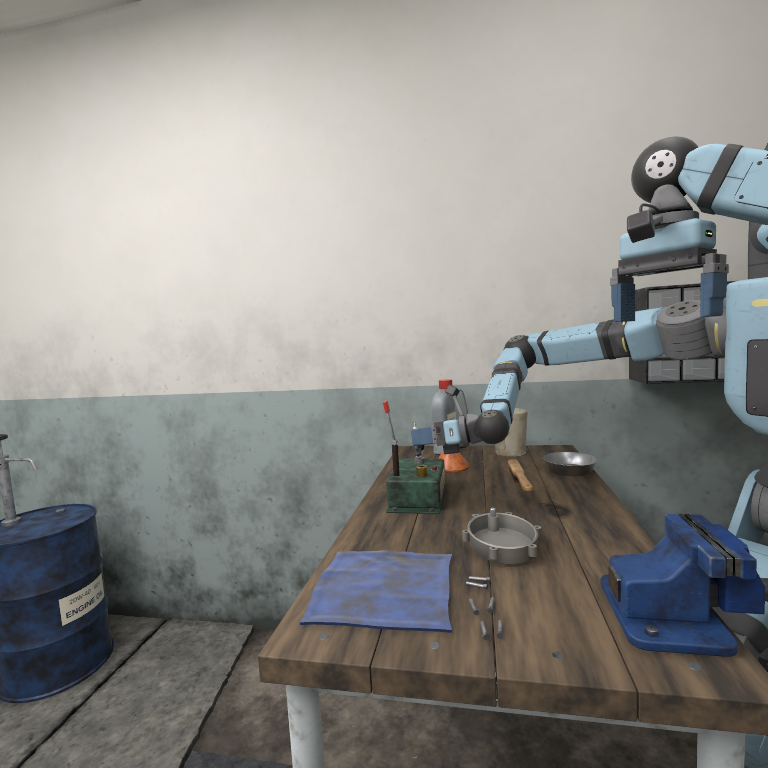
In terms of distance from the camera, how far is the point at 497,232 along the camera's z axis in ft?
5.270

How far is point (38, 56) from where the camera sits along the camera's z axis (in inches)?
73.98

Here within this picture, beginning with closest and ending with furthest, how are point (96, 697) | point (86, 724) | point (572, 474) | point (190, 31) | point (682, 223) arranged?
point (682, 223), point (572, 474), point (86, 724), point (96, 697), point (190, 31)

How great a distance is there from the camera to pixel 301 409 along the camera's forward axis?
1829 mm

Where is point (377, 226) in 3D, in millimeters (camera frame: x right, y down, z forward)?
(-24, -587, 1686)

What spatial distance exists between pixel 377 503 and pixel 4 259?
2.079 m

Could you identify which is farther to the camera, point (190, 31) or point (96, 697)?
point (190, 31)

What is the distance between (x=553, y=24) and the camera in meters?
1.498

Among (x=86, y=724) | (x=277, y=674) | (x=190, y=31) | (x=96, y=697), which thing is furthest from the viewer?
(x=190, y=31)

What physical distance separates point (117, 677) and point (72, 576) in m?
0.424

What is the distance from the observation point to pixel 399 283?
1.694m

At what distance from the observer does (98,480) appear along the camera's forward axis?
2063mm

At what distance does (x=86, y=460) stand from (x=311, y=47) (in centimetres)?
196.4

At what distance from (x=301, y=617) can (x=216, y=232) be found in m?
1.572

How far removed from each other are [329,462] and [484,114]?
1401mm

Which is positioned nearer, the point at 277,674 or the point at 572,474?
the point at 277,674

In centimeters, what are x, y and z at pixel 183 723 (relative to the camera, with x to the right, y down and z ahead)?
(-65.8, 111.4, 148.5)

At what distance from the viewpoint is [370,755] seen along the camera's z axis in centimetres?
135.7

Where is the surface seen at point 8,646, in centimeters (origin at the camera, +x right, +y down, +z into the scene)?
(-132.4, 92.6, 159.6)

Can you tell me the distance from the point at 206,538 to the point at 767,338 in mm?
2031

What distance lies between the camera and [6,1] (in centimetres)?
173.3

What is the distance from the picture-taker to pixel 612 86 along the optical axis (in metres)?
1.485

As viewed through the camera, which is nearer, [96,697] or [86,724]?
[86,724]
